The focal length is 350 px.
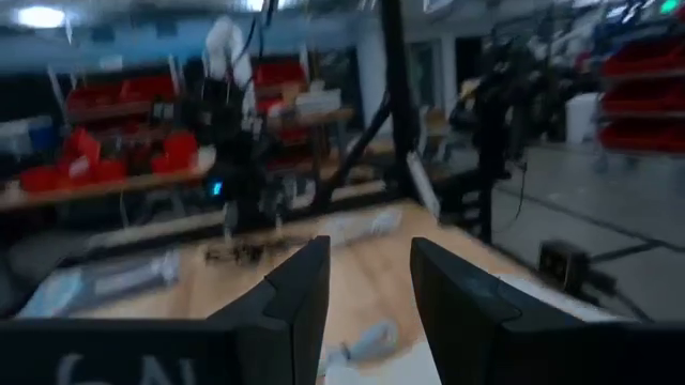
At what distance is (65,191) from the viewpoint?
7.011 ft

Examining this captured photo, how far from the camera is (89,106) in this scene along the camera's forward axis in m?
4.379

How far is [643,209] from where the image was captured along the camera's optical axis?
99.23 inches

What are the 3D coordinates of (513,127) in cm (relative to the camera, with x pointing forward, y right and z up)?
(79.8, 38.9, 15.8)

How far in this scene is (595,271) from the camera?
37.8cm

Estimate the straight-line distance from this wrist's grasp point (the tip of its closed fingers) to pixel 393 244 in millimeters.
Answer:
498

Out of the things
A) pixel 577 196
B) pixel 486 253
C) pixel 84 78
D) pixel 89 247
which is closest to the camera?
pixel 486 253

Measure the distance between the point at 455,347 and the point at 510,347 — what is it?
2.1 cm

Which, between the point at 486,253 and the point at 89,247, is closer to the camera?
the point at 486,253

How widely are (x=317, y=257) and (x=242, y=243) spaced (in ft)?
2.023

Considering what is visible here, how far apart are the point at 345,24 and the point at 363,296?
204.12 inches

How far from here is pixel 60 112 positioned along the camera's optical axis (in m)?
4.308

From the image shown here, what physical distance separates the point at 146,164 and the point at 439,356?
254.2cm

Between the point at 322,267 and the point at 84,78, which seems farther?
the point at 84,78

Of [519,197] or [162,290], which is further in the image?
[519,197]

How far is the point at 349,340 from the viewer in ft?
1.241

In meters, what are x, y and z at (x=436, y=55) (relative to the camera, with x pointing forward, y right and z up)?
(3.839, 1.010, 1.568)

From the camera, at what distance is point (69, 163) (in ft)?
7.219

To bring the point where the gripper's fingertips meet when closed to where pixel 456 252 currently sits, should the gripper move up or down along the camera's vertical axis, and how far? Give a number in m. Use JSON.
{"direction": "down", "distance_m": 0.070}

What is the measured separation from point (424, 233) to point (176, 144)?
6.795ft

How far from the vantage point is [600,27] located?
9.827ft

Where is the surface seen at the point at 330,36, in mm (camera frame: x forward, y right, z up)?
(4930, -216, 2272)

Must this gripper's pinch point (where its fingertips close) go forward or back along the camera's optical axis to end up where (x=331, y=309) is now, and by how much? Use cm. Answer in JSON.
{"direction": "forward", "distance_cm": 32.8}

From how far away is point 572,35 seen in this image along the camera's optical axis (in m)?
3.164

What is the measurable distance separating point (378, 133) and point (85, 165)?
2164 mm

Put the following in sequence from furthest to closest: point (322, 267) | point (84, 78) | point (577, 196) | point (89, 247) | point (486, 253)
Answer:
point (84, 78) → point (577, 196) → point (89, 247) → point (486, 253) → point (322, 267)

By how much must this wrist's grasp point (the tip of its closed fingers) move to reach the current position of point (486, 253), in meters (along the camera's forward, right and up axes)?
(0.414, 0.204, -0.069)
